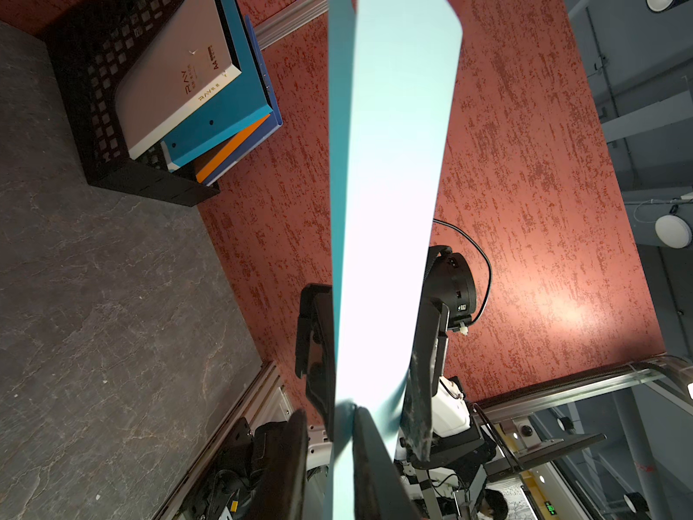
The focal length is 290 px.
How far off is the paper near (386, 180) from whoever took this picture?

Approx. 6.9 cm.

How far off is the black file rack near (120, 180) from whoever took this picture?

Approx. 48.5 cm.

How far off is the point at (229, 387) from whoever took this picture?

Approx. 63.0 cm.

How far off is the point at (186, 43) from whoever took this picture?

Approx. 41.5 cm.

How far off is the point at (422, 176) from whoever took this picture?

Approx. 7.8 cm.

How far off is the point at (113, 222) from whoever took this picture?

Approx. 48.2 cm.

